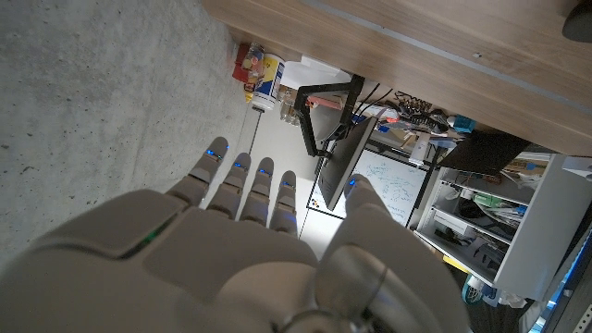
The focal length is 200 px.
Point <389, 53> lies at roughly 486 mm from the camera.
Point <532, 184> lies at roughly 1576 mm from the camera.
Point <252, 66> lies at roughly 877 mm from the camera.
